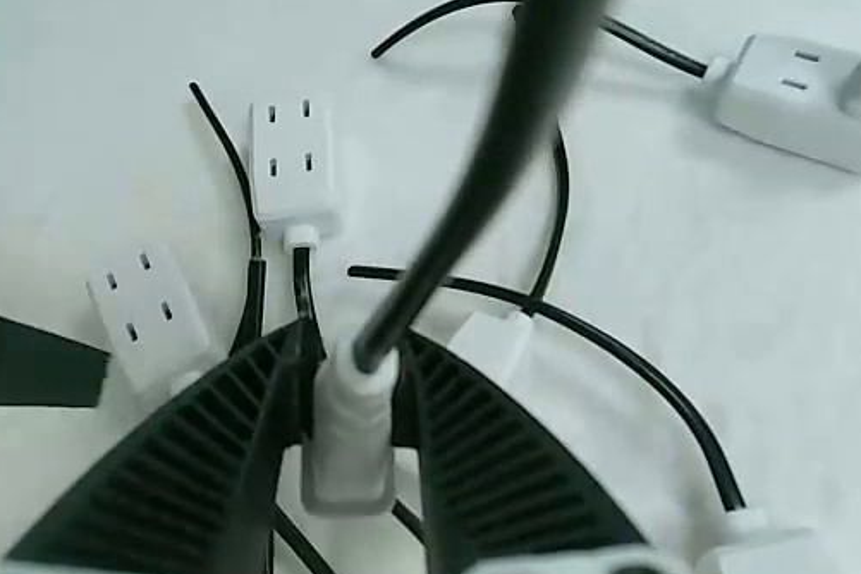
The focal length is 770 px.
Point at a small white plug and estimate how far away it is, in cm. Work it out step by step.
Position in the image: (348, 480)
Endpoints: (313, 426), (390, 428)
Size in the image = sqrt((390 - 313)^2 + (428 - 426)^2) = 77 px
True size ≈ 1.3 cm
Depth = focal length * true size / size in the image = 770 * 1.3 / 77 = 13.0 cm
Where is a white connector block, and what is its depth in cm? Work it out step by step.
Position in the image: (293, 176)
Endpoints: (287, 107), (299, 225)
Size in the image = sqrt((299 - 287)^2 + (225 - 107)^2) = 119 px
True size ≈ 4.0 cm
Depth = focal length * true size / size in the image = 770 * 4.0 / 119 = 25.9 cm
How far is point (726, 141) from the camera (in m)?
0.252
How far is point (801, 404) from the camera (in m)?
0.206
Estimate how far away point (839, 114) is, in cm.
22.7
